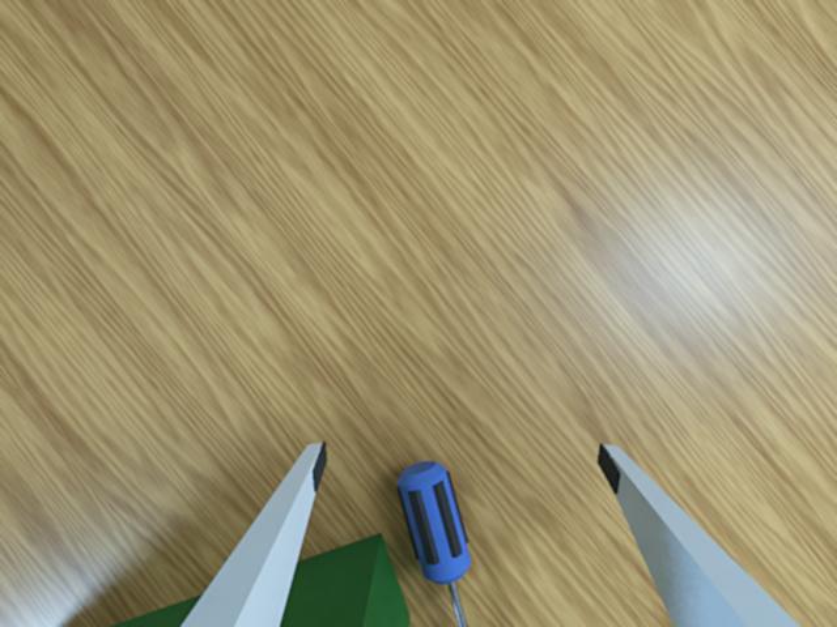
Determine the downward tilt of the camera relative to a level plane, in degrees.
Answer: 89 deg.
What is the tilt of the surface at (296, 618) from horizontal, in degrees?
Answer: 90 deg.
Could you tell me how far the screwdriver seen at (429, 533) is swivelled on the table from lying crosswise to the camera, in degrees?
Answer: 75 deg.
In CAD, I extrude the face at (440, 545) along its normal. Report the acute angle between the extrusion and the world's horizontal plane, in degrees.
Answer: 82 deg.
